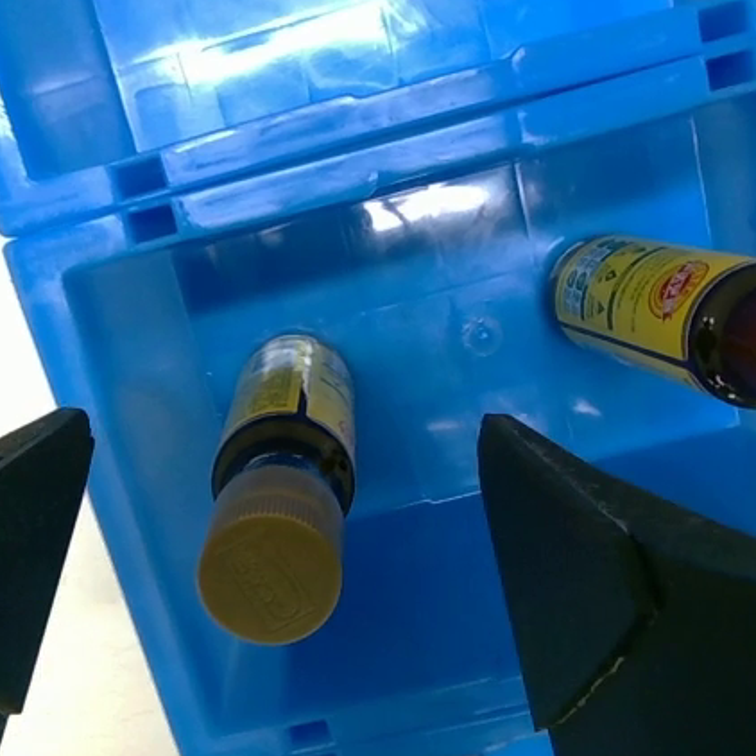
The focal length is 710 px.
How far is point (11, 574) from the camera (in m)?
0.113
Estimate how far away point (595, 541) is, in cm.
8.9
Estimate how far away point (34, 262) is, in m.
0.165
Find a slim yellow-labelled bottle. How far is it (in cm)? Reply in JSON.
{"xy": [742, 328], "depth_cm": 15.9}
